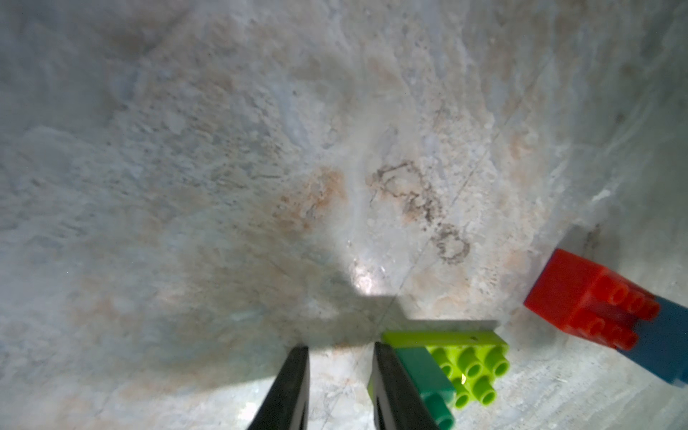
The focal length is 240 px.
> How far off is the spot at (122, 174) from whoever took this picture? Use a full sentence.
From where the picture was taken, the spot at (122, 174) is about 65 mm away.
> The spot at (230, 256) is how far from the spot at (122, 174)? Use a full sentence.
Measured point to point, the spot at (122, 174) and the spot at (230, 256) are 35 mm apart.
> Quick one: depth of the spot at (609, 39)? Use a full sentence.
The range from the camera to the spot at (609, 39) is 92 mm.
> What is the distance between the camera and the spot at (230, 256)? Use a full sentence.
From the lens, the spot at (230, 256) is about 78 mm away.
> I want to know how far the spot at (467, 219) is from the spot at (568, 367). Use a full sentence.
In the real scene, the spot at (467, 219) and the spot at (568, 367) are separated by 138 mm, point to point.
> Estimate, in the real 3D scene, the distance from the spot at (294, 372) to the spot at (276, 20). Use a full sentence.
The spot at (294, 372) and the spot at (276, 20) sit about 97 mm from each other.
